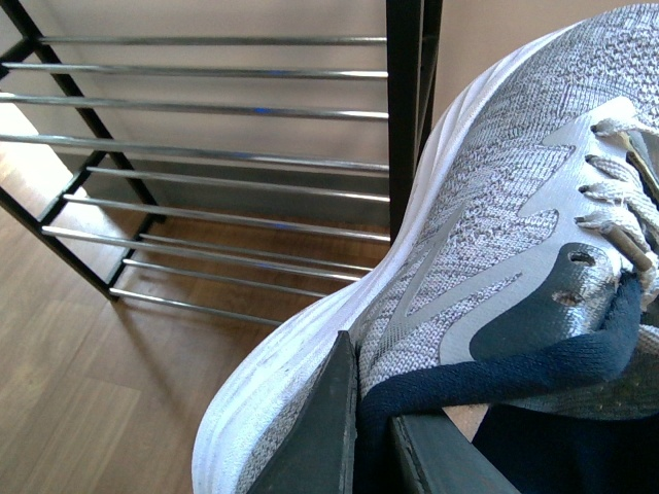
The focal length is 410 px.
**Less than 10 inches between the lens and point (588,35)?**
Yes

**Looking at this photo, what's the depth of point (499,236) in inches? A rough figure will do. Digits only.**
3

**Give me the range from the camera to point (481,114). I need it in inches. A rough figure will do. Digits only.**
6

**Is point (91,121) nearer than 12 inches to the camera or not?**
No

**please estimate depth for point (124,385)
I need it in inches. A rough figure will do. Digits only.**
26

**is point (376,276) closer than 2 inches to the camera**
No

